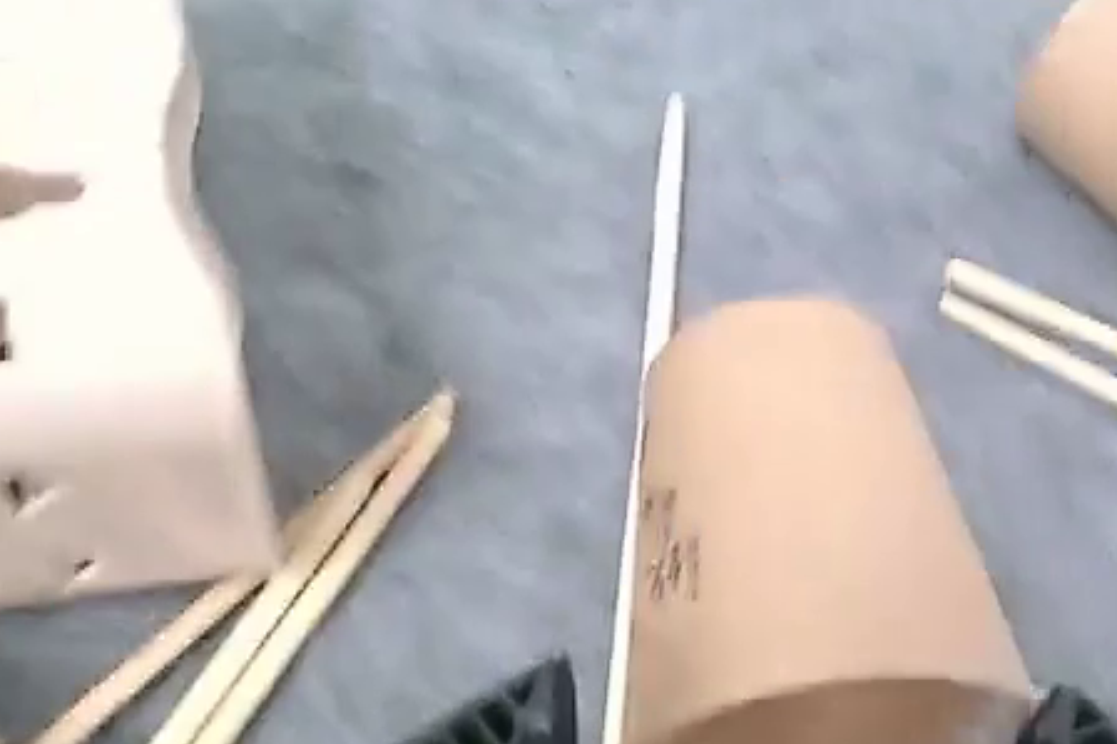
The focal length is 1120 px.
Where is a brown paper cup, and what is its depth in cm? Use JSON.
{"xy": [772, 581], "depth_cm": 16.8}
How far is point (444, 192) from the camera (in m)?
0.27
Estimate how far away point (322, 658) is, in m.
0.22
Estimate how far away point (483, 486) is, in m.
0.24
